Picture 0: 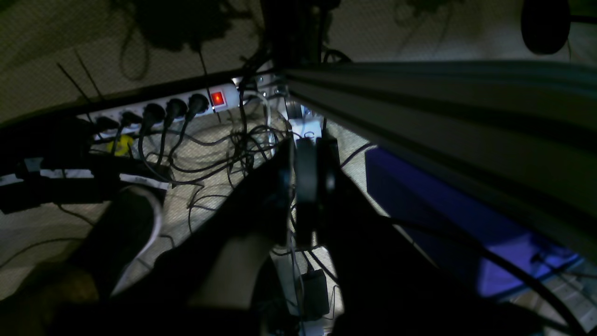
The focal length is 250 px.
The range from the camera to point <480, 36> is 62.3 cm.
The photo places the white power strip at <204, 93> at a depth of 51.0 cm.
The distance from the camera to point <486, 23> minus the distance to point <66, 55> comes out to 15.0 cm.
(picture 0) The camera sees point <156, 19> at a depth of 47.3 cm.
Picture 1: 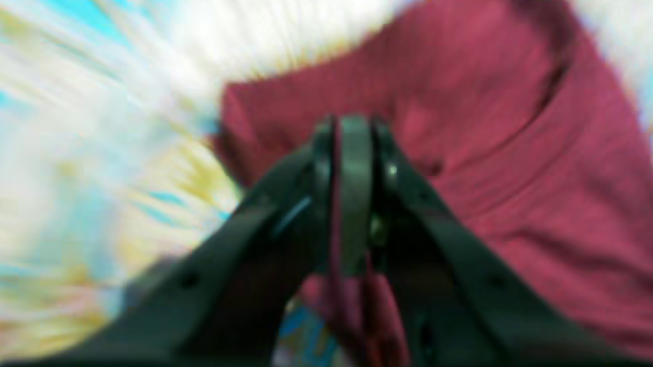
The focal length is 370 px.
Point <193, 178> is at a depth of 14.5 cm.
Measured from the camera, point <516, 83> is 20.8 cm away.
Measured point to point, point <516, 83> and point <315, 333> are 17.6 cm apart.
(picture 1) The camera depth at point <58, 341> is 12.7 cm.
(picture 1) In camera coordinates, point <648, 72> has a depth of 25.2 cm.
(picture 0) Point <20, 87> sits 46.7 cm from the camera.
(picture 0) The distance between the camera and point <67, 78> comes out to 47.7 cm.
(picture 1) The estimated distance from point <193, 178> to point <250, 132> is 2.9 cm.
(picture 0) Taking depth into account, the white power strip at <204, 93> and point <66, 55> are 25.2 cm apart.
